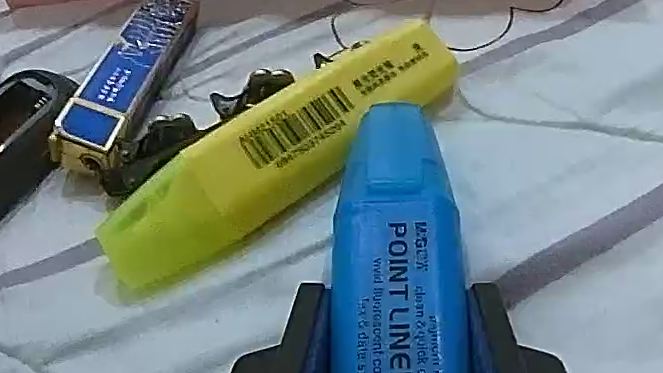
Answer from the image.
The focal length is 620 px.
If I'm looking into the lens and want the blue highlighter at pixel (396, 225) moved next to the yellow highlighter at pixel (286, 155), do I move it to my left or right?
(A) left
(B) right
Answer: (B) right
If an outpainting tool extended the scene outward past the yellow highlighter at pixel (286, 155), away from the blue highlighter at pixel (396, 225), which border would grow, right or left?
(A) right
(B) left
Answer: (B) left
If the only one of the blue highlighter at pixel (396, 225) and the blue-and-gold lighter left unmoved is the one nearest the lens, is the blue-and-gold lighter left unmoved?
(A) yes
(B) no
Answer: (B) no
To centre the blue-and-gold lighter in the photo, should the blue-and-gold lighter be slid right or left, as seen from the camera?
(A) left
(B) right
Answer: (B) right
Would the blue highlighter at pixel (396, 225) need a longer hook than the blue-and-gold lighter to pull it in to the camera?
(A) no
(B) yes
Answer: (A) no
